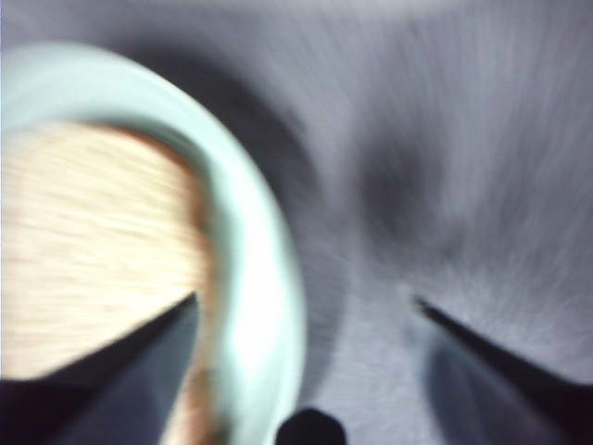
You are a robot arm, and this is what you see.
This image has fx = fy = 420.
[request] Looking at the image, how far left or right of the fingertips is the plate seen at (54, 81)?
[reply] left 4.2 inches
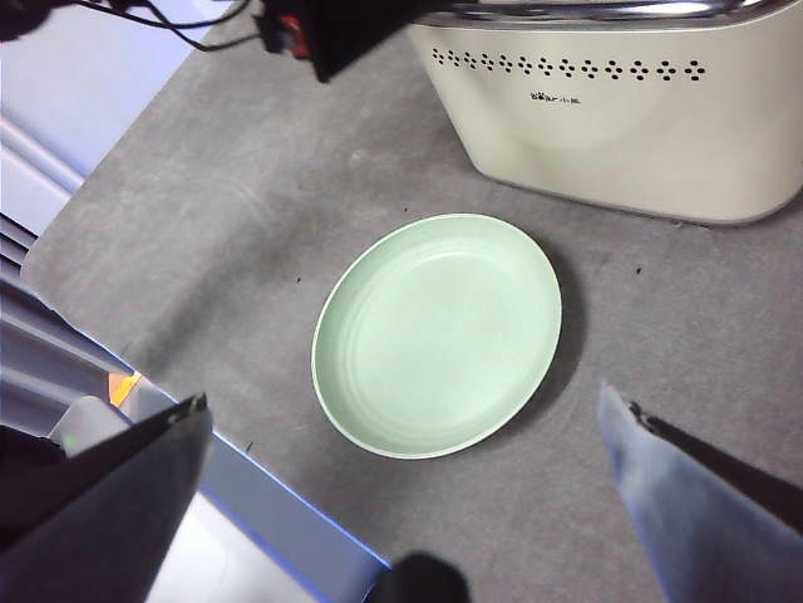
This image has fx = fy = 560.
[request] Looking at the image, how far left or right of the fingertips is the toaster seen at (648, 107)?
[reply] right 5.1 inches
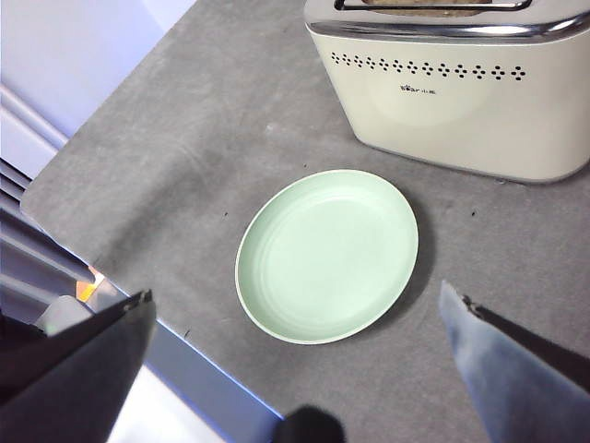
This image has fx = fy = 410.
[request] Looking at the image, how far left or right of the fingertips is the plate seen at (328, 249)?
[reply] right 1.1 inches
